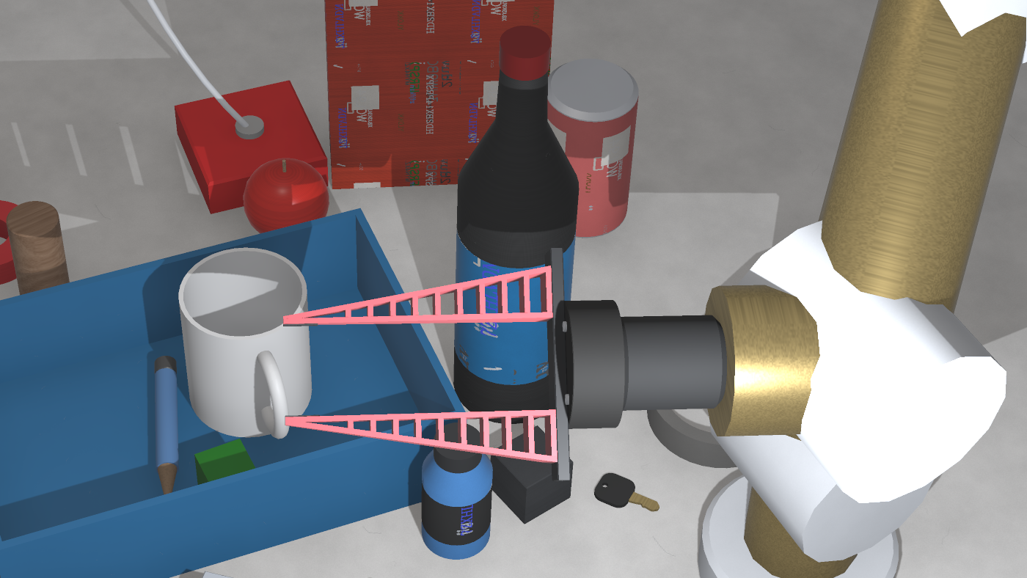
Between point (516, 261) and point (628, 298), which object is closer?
point (516, 261)

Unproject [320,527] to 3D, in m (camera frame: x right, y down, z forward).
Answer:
(-0.123, 0.153, 1.389)

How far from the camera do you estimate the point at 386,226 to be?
5.212 ft

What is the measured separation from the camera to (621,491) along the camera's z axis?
1.420m

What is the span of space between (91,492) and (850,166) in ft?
1.996

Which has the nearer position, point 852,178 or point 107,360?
point 852,178

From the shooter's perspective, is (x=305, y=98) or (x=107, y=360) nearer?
(x=107, y=360)

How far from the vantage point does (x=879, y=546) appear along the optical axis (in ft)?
4.450

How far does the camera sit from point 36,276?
4.849 feet

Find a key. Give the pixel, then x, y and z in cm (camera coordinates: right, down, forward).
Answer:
(621, 493), at (7.1, 13.4, 141.9)

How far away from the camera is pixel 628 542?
1.395 meters

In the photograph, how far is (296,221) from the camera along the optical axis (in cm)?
153.9

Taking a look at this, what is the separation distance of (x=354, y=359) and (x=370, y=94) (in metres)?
0.196

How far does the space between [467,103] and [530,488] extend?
1.060 feet

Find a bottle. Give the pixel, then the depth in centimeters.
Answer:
(512, 232), 133.1 centimeters

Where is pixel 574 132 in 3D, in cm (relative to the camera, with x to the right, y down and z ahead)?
(4.2, -10.9, 151.0)

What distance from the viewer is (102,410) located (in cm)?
145.4

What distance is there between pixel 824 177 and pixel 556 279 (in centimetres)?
66.7

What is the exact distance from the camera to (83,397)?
146.1cm
